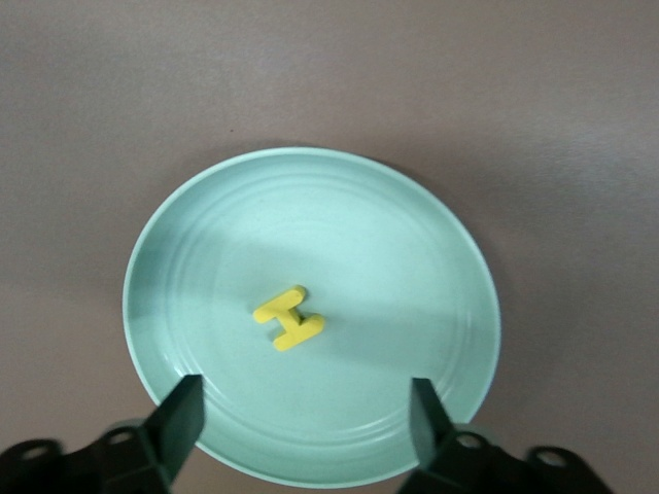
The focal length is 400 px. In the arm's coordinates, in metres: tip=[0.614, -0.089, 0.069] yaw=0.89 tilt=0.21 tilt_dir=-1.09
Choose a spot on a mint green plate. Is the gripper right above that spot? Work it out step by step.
Mint green plate: at (327, 221)
Where the gripper would land: (323, 331)
Gap right in the image ≈ 0.004 m
Gap up in the image ≈ 0.061 m
Image right, in the arm's axes = (cos(yaw), sin(yaw)) = (cos(0.89), sin(0.89)) = (0.629, 0.777)
Image up, in the arm's axes = (-sin(yaw), cos(yaw)) = (-0.777, 0.629)
Move = gap right · image right + gap up · image up = 0.004 · (0.629, 0.777) + 0.061 · (-0.777, 0.629) = (-0.045, 0.041) m
Target = tip + move = (0.614, -0.089) + (-0.045, 0.041) = (0.569, -0.048) m
Distance to move = √((-0.045)² + 0.041²) = 0.061 m
Lined up (within 0.02 m)? 0.061 ≥ 0.02, so no
